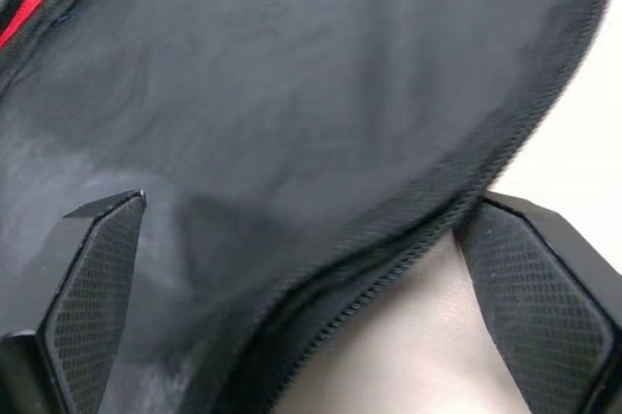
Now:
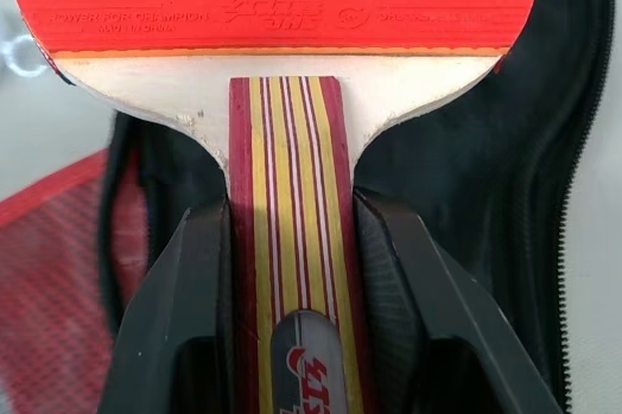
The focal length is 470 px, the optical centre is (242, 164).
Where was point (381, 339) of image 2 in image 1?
on the gripper
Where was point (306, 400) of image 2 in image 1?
out of view
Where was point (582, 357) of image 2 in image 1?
out of view
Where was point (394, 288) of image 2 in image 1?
on the gripper
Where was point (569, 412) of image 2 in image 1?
out of view
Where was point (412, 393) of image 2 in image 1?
on the gripper
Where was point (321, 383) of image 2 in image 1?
out of view
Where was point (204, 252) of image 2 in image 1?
on the gripper
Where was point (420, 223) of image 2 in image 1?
on the gripper
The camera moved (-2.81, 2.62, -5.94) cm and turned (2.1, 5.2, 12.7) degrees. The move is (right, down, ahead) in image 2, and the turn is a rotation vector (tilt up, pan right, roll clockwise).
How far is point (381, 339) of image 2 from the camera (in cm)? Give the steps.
Match in image 1: it moves with the camera, so can't triangulate
Depth ≈ 6.9 cm
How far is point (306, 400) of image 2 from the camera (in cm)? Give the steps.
Match in image 1: out of view, so can't triangulate
Depth ≈ 6.8 cm
